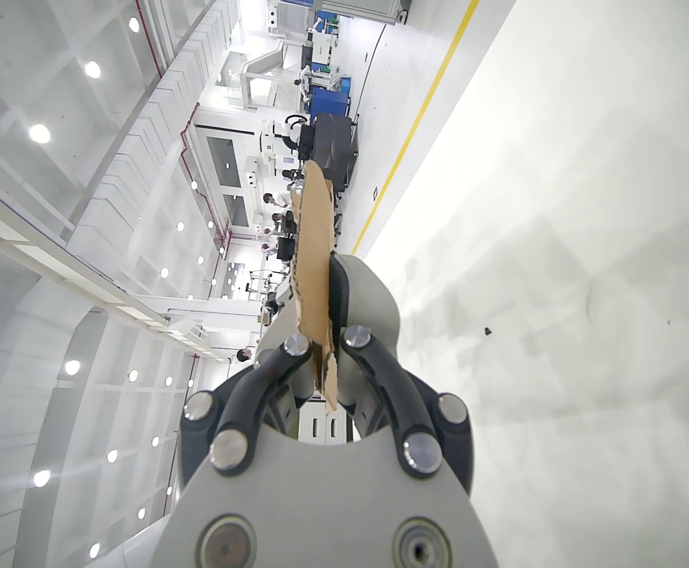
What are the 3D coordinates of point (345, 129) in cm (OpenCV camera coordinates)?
(3.1, -178.9, 314.1)

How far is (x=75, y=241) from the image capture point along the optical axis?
3632 mm

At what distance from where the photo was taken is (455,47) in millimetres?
1342

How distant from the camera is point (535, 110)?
220mm

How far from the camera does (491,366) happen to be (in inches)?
9.97

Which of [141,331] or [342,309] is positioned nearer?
[342,309]

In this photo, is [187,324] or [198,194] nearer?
[187,324]

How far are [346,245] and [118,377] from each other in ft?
15.66

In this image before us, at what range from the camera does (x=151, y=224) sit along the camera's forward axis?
15.890ft

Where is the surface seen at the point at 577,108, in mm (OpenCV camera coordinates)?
(182, -128, 181)

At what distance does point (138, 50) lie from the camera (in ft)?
14.10

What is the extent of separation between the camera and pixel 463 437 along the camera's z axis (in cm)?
6.6

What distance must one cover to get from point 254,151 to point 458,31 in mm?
6156

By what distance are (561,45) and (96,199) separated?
18.709ft

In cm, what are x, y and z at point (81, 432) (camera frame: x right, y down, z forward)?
(-402.4, 244.0, 349.6)

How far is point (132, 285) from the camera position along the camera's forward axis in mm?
4596

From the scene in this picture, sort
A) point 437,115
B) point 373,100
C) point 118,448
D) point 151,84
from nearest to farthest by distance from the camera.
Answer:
1. point 437,115
2. point 373,100
3. point 118,448
4. point 151,84

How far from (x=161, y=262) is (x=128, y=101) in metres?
3.18

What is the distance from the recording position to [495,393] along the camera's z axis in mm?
244

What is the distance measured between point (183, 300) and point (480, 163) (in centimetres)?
583.5

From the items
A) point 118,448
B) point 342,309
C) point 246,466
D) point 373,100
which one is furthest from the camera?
point 118,448

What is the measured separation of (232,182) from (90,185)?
11.297 feet

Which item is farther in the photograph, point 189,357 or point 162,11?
point 189,357
